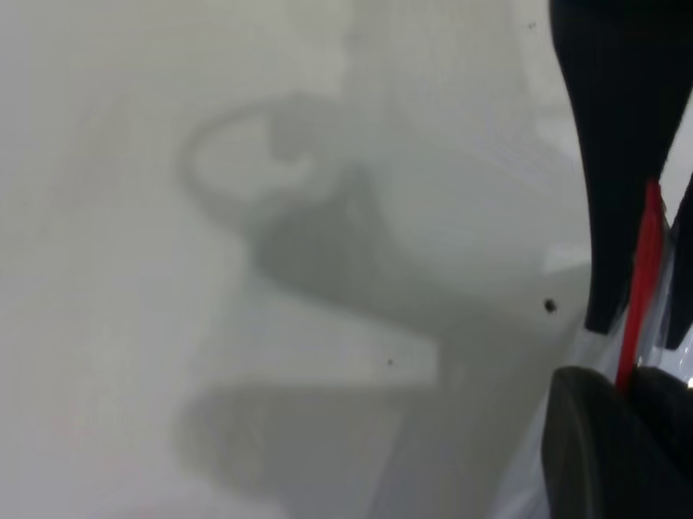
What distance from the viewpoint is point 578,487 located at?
0.291ft

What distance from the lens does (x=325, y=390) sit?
0.726ft

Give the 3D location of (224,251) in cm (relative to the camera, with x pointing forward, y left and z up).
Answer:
(22.9, 4.5, 0.6)

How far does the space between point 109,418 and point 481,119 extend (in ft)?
0.555

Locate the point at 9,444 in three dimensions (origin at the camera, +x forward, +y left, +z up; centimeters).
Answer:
(21.2, 10.9, -5.6)

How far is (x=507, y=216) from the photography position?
24.3cm

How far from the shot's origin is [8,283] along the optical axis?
224 millimetres

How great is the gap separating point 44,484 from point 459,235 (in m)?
0.159

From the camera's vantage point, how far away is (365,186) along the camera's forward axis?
240 millimetres

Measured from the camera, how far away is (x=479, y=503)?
216 mm

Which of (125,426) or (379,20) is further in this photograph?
(379,20)

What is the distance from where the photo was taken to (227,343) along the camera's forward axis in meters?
0.222

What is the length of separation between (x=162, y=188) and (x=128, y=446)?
8.8cm

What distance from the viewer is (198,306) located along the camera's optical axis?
22.5cm
